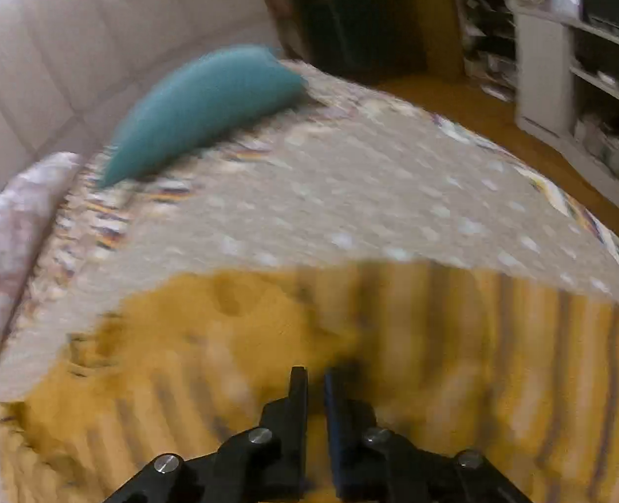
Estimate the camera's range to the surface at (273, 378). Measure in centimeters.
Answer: 14.3 centimeters
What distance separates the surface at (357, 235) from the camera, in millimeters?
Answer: 263 millimeters
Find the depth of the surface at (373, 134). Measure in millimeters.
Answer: 390 millimeters
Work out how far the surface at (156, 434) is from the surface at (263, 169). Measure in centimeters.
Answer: 34.3 centimeters
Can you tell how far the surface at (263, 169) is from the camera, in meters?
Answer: 0.401 meters
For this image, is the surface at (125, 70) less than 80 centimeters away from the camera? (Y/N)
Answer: N
